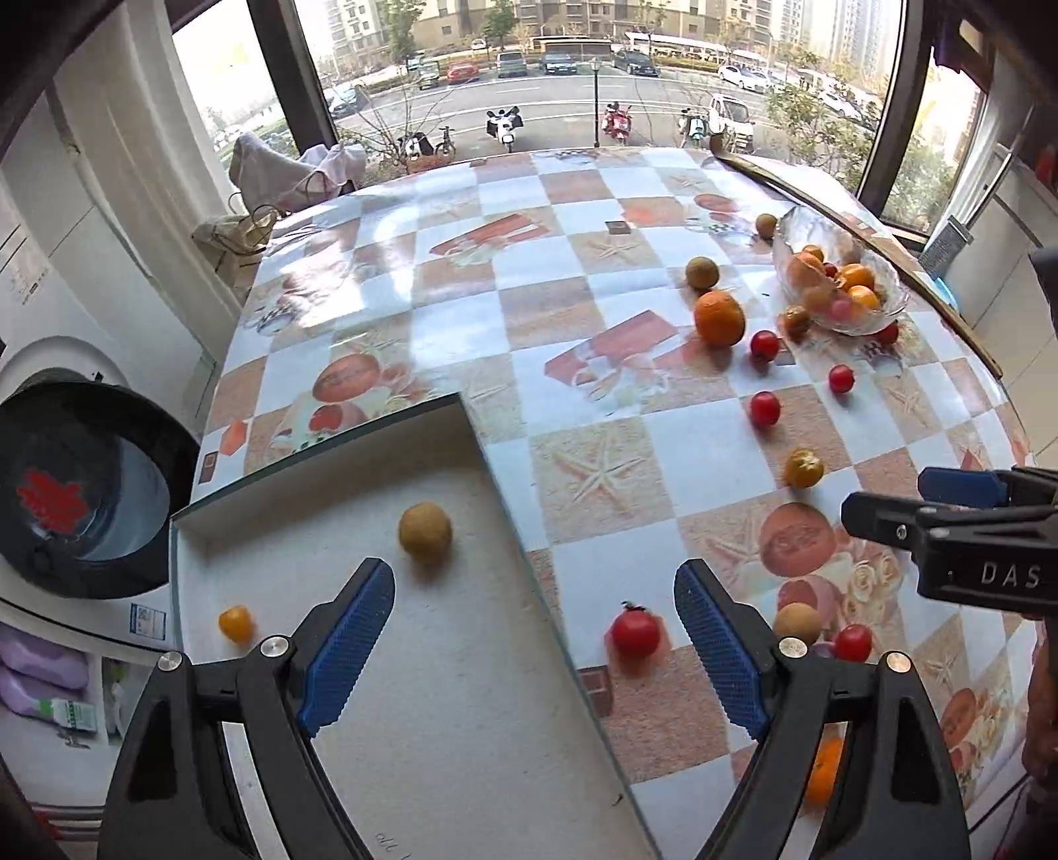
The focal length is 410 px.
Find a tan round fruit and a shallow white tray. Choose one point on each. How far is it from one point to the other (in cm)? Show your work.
Tan round fruit: pixel (425, 523), depth: about 18.1 cm
Shallow white tray: pixel (463, 694), depth: about 16.3 cm
Gap in the image plane: about 8.1 cm
Depth gap = 18.1 - 16.3 = 1.8 cm
Distance = sqrt(gap in the image plane^2 + depth gap^2) = sqrt(8.1^2 + 1.8^2) = 8.3 cm
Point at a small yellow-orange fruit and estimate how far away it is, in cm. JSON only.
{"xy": [234, 622], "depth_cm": 16.9}
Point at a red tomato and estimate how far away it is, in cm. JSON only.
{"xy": [637, 631], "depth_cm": 15.9}
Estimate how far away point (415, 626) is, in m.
0.18
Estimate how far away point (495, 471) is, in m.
0.22
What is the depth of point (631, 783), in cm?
13.9
